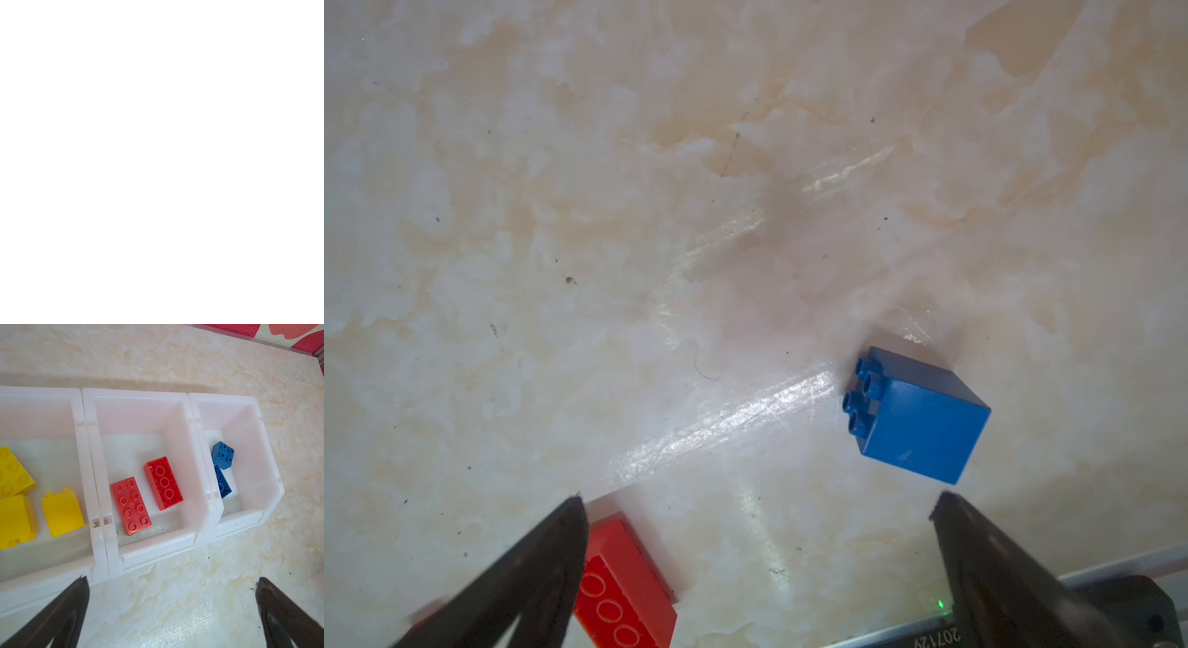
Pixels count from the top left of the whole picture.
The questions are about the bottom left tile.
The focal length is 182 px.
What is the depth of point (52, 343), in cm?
25.8
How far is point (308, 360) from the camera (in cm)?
52.0
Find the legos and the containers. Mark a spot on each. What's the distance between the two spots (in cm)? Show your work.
Legos: at (130, 505), depth ≈ 22.7 cm
Containers: at (84, 408), depth ≈ 17.5 cm
Offset across the image ≈ 10.0 cm
Depth offset = 22.7 − 17.5 = 5.2 cm
Distance = √(offset across the image² + depth offset²) = √(10.0² + 5.2²) = 11.3 cm
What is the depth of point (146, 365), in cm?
30.9
